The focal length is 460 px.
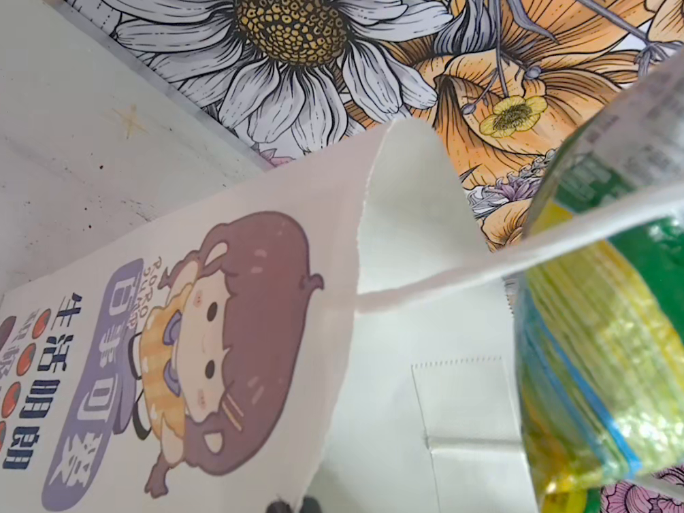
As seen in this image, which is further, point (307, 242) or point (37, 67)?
point (37, 67)

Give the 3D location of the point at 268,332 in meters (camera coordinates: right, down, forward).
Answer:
(-0.021, 0.020, 0.124)

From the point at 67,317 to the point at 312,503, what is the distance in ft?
0.568

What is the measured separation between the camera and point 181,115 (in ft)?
1.487

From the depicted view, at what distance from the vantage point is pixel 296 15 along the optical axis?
427 mm

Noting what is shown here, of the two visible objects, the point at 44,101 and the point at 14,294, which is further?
the point at 44,101

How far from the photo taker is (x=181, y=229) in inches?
6.86

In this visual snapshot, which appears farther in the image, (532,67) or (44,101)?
(532,67)

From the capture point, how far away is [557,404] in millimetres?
107

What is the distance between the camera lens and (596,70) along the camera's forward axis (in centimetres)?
46.9

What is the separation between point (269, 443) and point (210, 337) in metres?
0.042

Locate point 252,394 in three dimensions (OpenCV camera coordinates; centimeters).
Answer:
(-2.5, 3.5, 12.0)

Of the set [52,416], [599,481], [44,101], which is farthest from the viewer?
[44,101]

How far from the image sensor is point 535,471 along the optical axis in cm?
10.9

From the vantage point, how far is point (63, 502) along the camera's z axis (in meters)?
0.152

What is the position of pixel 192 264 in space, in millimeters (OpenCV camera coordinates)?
(-54, 3, 159)

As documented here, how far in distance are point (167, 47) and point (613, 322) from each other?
47.0 cm

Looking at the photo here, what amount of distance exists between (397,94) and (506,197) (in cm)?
23.6

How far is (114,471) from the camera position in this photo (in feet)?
0.467

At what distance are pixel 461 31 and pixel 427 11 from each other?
4.1 centimetres

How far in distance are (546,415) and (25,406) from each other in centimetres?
21.5

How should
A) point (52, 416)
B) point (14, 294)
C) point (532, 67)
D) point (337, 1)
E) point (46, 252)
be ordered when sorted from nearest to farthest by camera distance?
point (52, 416), point (14, 294), point (46, 252), point (337, 1), point (532, 67)

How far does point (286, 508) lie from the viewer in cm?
8.7
